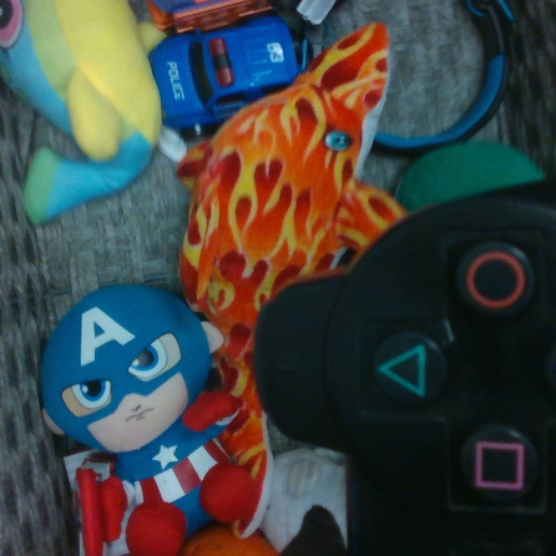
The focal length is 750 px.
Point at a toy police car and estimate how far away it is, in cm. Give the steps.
Position in the image: (223, 70)
Edge pixels: (160, 90), (297, 60)
Apparent span = √((297 - 160)² + (90 - 60)²) = 140 px
True span ≈ 9.1 cm
Depth = focal length × true span / apparent span = 750 × 9.1 / 140 = 48.8 cm
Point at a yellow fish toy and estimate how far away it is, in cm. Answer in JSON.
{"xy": [86, 70], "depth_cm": 45.1}
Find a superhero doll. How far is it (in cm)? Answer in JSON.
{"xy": [142, 425], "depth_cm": 42.2}
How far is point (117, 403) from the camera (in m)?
0.416
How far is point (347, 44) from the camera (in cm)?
47.7
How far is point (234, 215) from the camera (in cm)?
45.4
